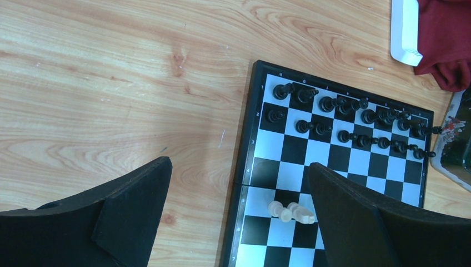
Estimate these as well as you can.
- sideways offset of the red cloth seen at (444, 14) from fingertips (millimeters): right by 279
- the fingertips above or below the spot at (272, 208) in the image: above
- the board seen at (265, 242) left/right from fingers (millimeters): right by 30
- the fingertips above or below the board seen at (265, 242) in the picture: above
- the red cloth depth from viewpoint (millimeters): 329
